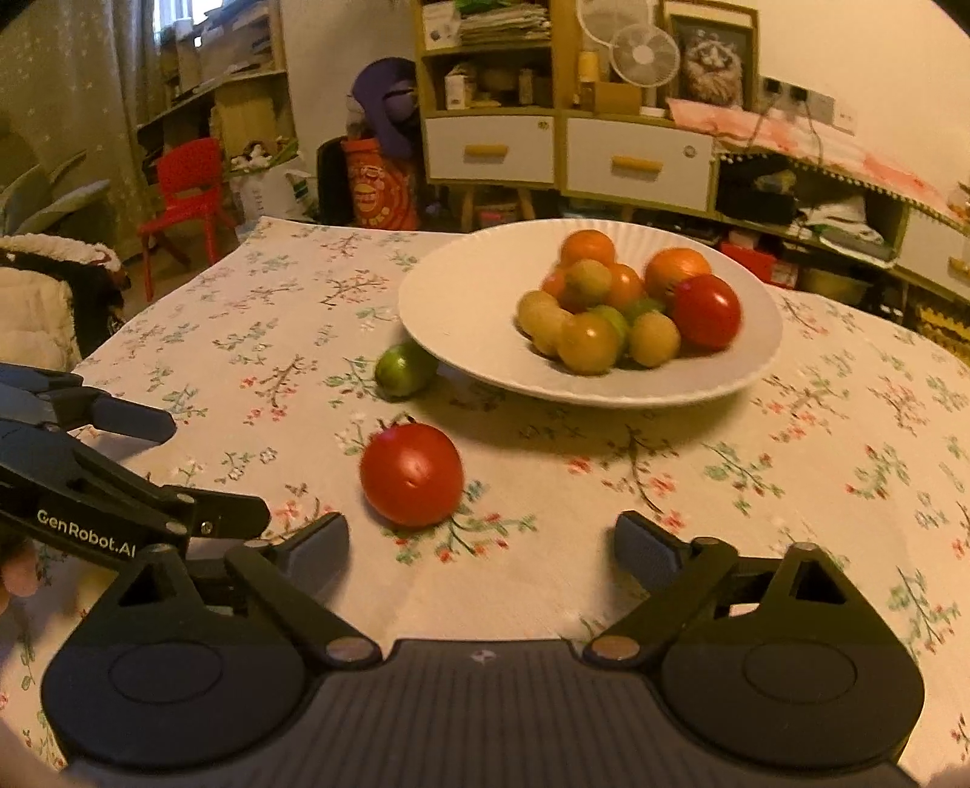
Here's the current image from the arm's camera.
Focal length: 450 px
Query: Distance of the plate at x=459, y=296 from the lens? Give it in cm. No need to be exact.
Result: approximately 26cm
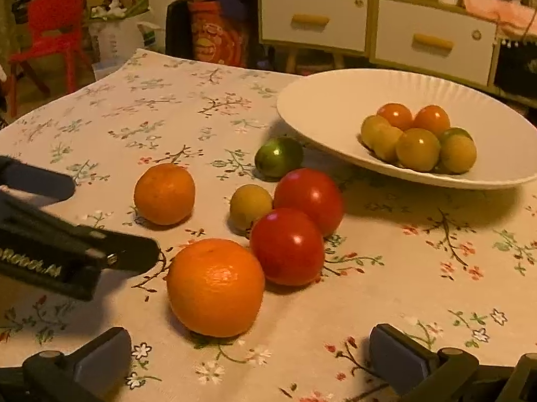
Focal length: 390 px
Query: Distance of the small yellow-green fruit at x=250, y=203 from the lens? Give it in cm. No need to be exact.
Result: approximately 21cm
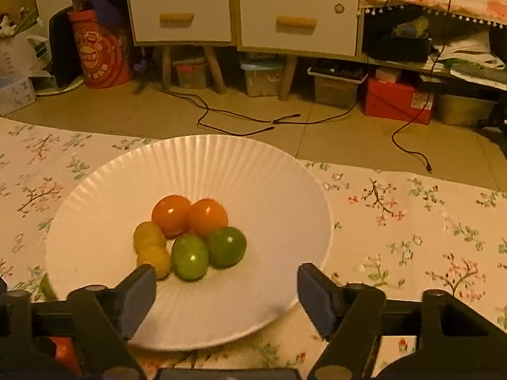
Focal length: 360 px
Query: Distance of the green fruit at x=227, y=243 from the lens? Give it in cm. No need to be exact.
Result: approximately 25cm
